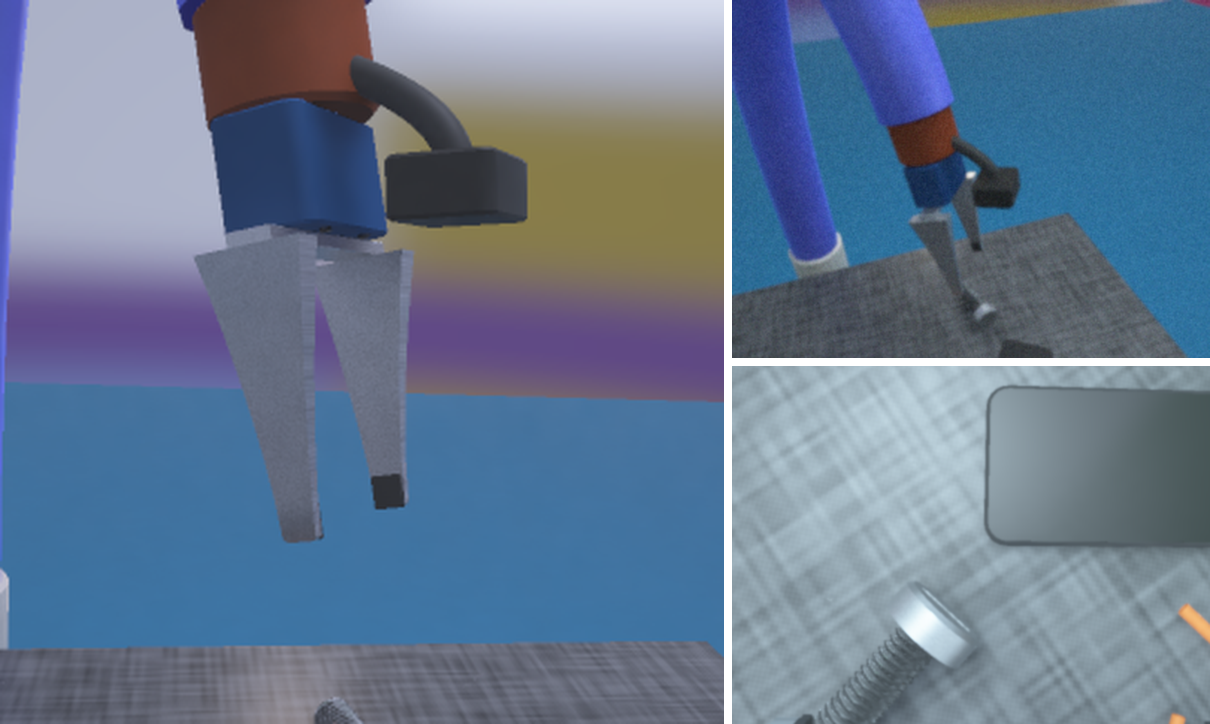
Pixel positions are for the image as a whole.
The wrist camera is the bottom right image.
The camera sees the point at (853,389) at a depth of 10.5 in.
The distance from the camera to the bolt at (892,670) is 9.3 in.
The point at (1191,431) appears at a camera distance of 9.8 in.
The straight-line distance between the phone at (1146,467) and the bolt at (892,670) is 5.3 in.
Judging by eye, the phone at (1146,467) is 9.8 in from the camera.
The point at (961,440) is at a depth of 10.3 in.
The range from the camera to the point at (881,510) is 10.4 in.
The image puts the point at (1054,633) at a depth of 10.1 in.
